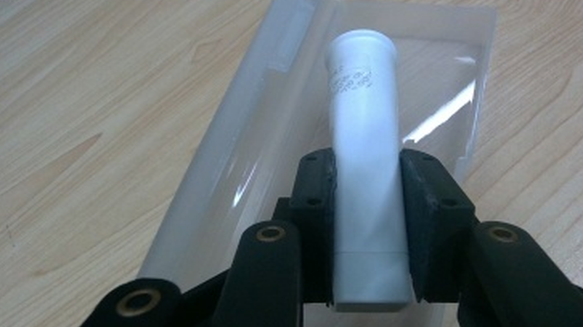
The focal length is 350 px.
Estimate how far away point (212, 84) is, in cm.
18.9
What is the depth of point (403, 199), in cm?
9.6
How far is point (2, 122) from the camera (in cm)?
21.1
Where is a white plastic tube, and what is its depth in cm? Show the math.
Location: (370, 241)
Opposite edges: (337, 171), (398, 170)
Size in the image = √((398 − 337)² + (171 − 170)²) = 61 px
Actual size ≈ 1.7 cm
Distance = focal length × actual size / size in the image = 350 × 1.7 / 61 = 9.8 cm
